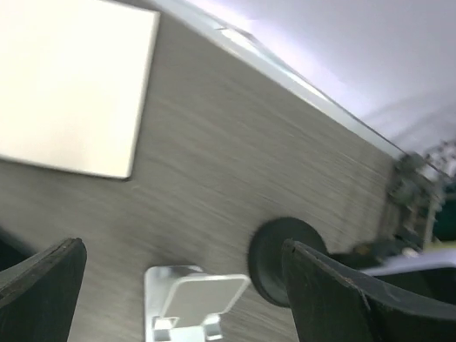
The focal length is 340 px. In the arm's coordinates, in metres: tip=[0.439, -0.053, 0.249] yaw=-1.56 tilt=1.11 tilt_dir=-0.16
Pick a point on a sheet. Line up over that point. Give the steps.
Sheet: pixel (33, 80)
Spot straight below the gripper: (113, 267)
Gap right in the image: about -0.095 m
Gap up in the image: about 0.193 m
Image right, in the arm's axes = (cos(yaw), sin(yaw)) = (cos(-1.56), sin(-1.56)) = (0.011, -1.000)
Image up, in the arm's axes = (-sin(yaw), cos(yaw)) = (1.000, 0.011)
Move = gap right * image right + gap up * image up = -0.095 * (0.011, -1.000) + 0.193 * (1.000, 0.011) = (0.192, 0.097) m
New position = tip + move = (0.439, -0.053) + (0.192, 0.097) = (0.631, 0.044) m
Length of the move = sqrt(0.192^2 + 0.097^2) = 0.215 m
Lined up before moving (within 0.02 m)? 0.215 >= 0.02, so no
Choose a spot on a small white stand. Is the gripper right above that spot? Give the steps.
Small white stand: pixel (188, 315)
Spot straight below the gripper: (113, 267)
Gap right in the image: about 0.060 m
Gap up in the image: about -0.045 m
Image right, in the arm's axes = (cos(yaw), sin(yaw)) = (cos(-1.56), sin(-1.56)) = (0.011, -1.000)
Image up, in the arm's axes = (-sin(yaw), cos(yaw)) = (1.000, 0.011)
Move = gap right * image right + gap up * image up = 0.060 * (0.011, -1.000) + (-0.045) * (1.000, 0.011) = (-0.044, -0.060) m
New position = tip + move = (0.439, -0.053) + (-0.044, -0.060) = (0.395, -0.113) m
Length of the move = sqrt((-0.044)^2 + (-0.060)^2) = 0.074 m
Lined up (within 0.02 m)? 0.074 >= 0.02, so no
